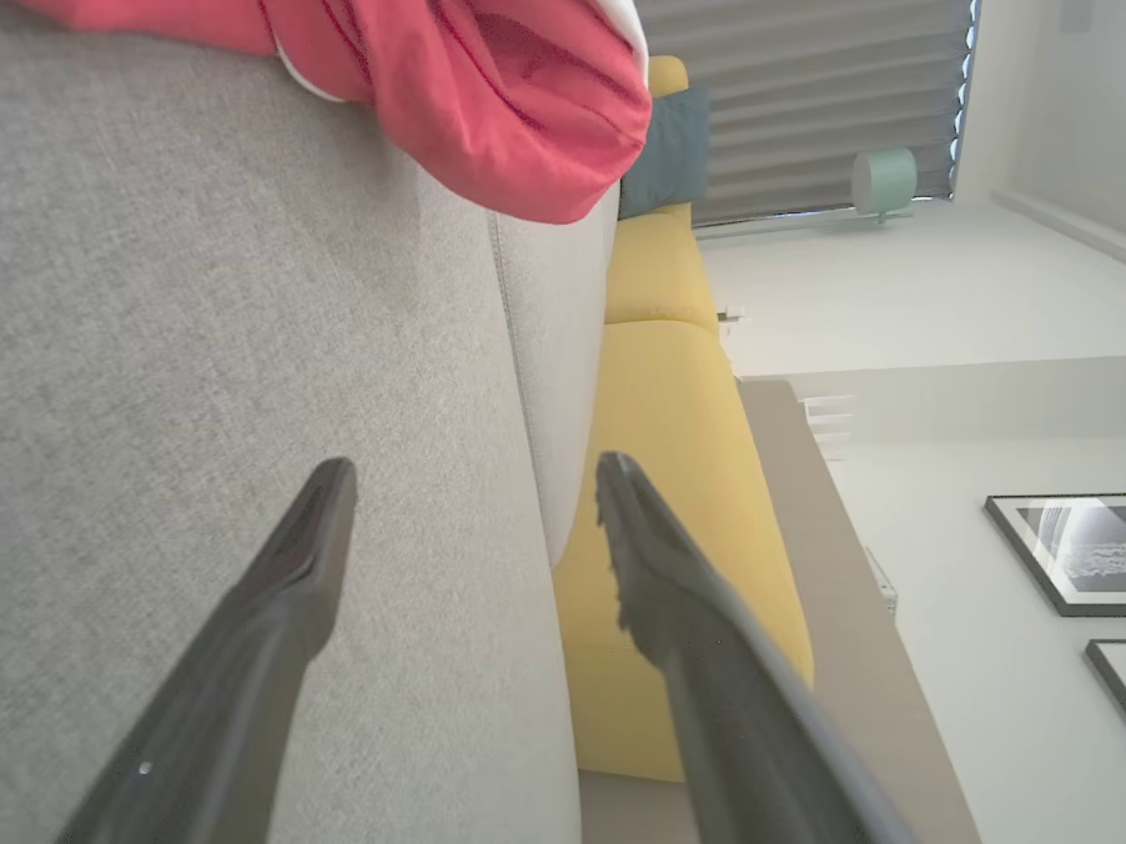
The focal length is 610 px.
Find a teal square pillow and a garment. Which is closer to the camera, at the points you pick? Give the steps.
Teal square pillow: pixel (664, 180), depth ≈ 260.4 cm
Garment: pixel (458, 34), depth ≈ 17.5 cm
Compare the depths: 17.5 < 260.4
Answer: garment
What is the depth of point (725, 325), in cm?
232.5
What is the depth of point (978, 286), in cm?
223.5
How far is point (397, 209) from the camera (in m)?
0.240
